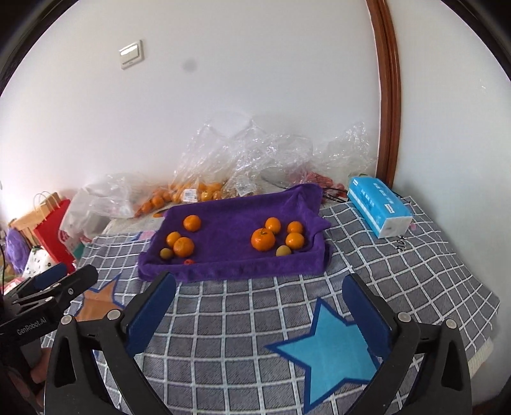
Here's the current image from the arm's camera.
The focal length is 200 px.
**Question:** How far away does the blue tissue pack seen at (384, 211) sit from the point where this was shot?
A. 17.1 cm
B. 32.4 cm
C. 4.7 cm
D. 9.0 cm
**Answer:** B.

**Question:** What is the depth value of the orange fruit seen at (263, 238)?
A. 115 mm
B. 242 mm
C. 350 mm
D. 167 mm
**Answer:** C.

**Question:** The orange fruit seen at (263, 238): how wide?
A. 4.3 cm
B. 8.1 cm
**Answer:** A.

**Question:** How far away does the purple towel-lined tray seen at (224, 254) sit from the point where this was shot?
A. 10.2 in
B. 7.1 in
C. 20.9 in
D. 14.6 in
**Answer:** D.

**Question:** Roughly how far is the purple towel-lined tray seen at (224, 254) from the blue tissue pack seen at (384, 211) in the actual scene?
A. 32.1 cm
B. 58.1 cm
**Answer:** A.

